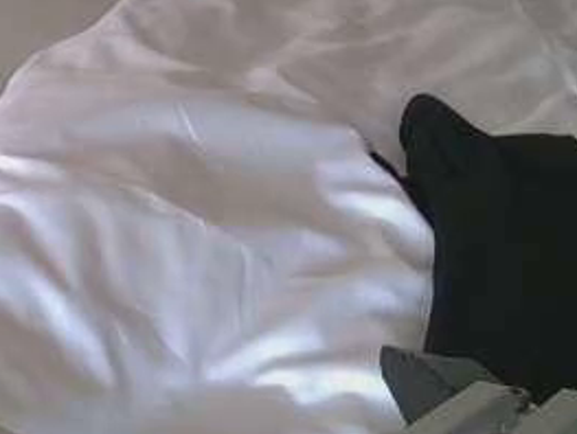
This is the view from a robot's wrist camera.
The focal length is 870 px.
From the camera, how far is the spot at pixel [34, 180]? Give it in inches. 17.1 inches
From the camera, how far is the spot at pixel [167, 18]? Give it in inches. 31.8 inches
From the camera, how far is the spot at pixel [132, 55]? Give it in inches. 27.0 inches
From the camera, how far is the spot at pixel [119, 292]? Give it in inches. 16.0 inches
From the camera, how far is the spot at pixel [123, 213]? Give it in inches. 17.1 inches
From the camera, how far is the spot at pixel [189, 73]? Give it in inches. 26.7 inches
